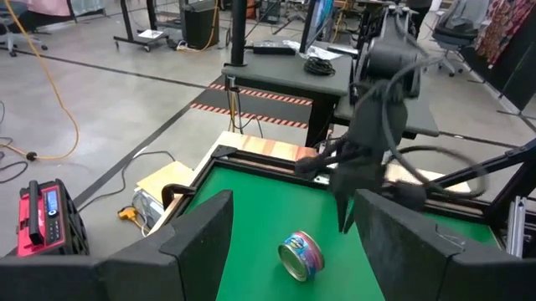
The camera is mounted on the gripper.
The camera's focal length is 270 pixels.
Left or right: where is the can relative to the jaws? Right.
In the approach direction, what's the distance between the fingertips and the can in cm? 28.6 cm.
